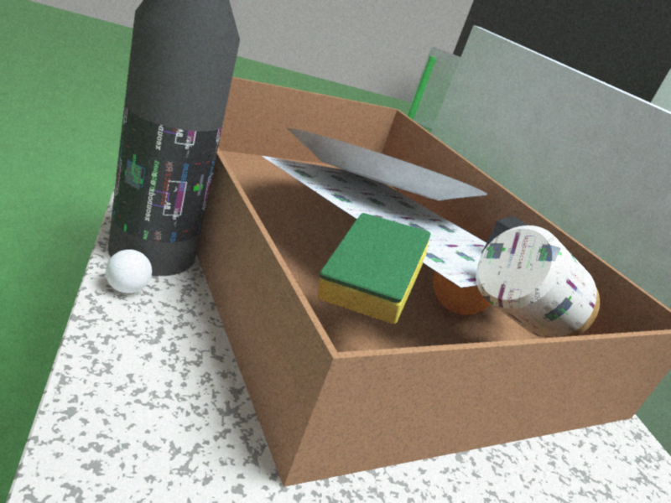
[request] If you stretched a string from the jar at (538, 283) straight to the surface at (480, 152), how long would it be? Give it in centimetres.
[reply] 82.3
[request] Let me know the depth of the sponge at (374, 267). Give it in centimetres.
[reply] 45.1
[request] Depth to the ball at (128, 271), please. Give it in centimetres.
[reply] 48.1
[request] Find the real distance, not the image one, between the plate at (384, 168) and the ball at (128, 271). Give it in centimetres.
[reply] 28.4
